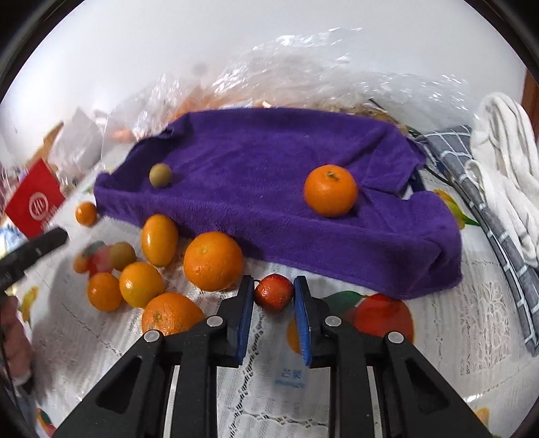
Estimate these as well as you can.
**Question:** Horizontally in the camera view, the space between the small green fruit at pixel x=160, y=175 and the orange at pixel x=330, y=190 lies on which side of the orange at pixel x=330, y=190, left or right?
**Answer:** left

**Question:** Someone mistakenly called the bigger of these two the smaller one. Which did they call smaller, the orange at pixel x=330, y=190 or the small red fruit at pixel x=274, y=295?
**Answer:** the orange

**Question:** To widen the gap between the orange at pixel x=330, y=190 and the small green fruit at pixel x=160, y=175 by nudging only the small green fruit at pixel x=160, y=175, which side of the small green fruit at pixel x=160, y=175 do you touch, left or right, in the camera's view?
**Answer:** right

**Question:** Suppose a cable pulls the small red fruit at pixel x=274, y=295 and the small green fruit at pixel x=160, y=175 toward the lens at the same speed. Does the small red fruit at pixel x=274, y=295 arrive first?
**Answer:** yes

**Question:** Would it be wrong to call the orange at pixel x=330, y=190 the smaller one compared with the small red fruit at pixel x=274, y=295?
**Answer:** yes

